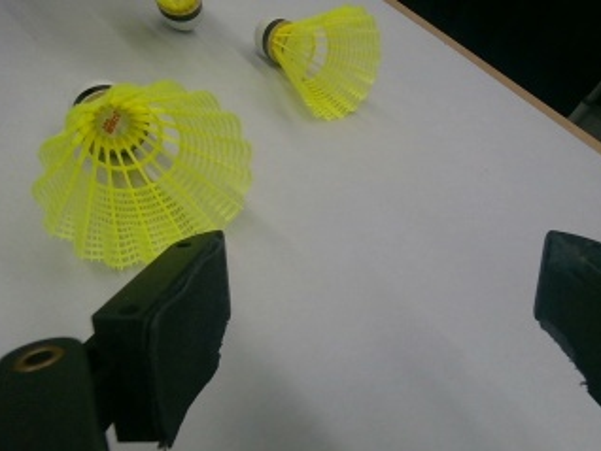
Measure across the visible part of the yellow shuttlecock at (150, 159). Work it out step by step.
Real size: about 6.2 cm
Endpoints: (46, 209), (237, 119)
Size in pixels = sqrt((237 - 46)^2 + (209 - 119)^2) = 211 px
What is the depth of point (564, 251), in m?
0.088
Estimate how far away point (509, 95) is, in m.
0.398
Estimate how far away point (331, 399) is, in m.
0.136
